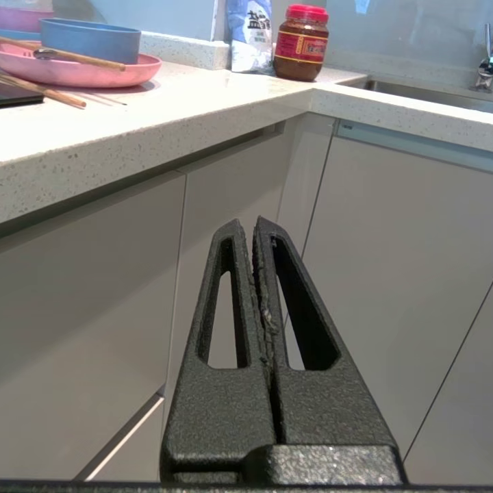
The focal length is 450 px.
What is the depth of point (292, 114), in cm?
68.7
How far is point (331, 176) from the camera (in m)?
0.779
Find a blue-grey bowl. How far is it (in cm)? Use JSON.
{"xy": [98, 40], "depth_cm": 48.0}
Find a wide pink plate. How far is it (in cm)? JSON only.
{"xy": [61, 72], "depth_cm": 45.9}
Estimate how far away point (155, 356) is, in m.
0.589
